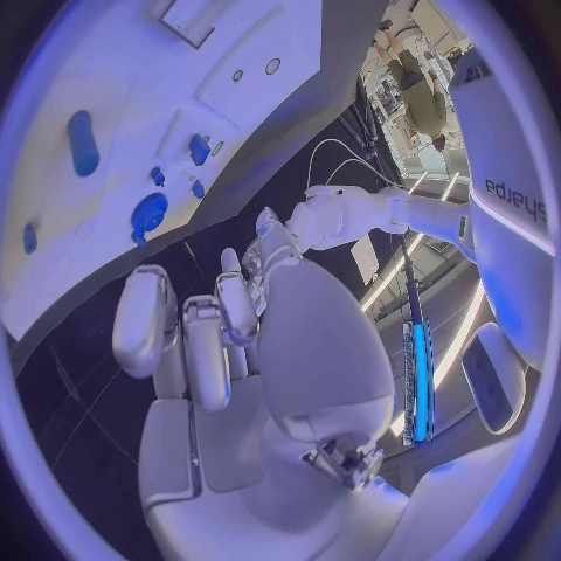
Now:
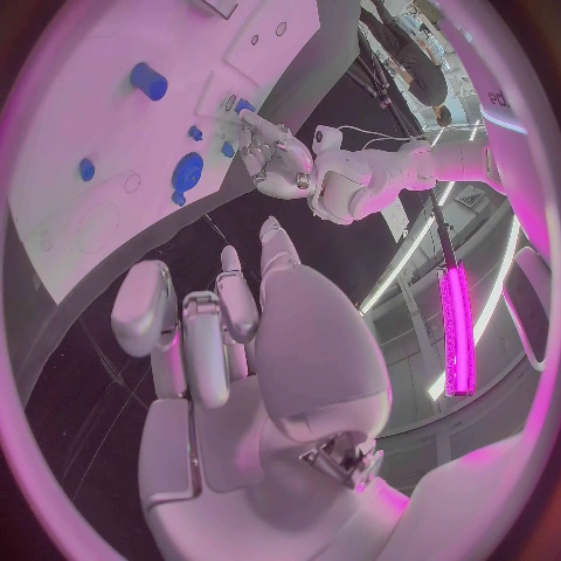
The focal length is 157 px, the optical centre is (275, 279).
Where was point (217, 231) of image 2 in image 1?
[190, 254]
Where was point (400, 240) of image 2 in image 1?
[369, 283]
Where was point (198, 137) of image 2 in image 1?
[160, 181]
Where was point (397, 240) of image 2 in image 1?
[367, 282]
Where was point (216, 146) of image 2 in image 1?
[183, 188]
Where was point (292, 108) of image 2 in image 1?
[274, 148]
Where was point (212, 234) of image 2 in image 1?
[181, 255]
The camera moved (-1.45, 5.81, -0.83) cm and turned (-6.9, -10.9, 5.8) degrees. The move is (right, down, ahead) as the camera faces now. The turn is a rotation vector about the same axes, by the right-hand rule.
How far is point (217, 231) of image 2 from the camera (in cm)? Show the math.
Same point in image 1: (190, 254)
Lens distortion: too large to triangulate
Depth by eye ≈ 103.7 cm
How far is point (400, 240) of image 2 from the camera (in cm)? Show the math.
Same point in image 1: (369, 283)
Lens distortion: too large to triangulate
Depth by eye ≈ 99.4 cm
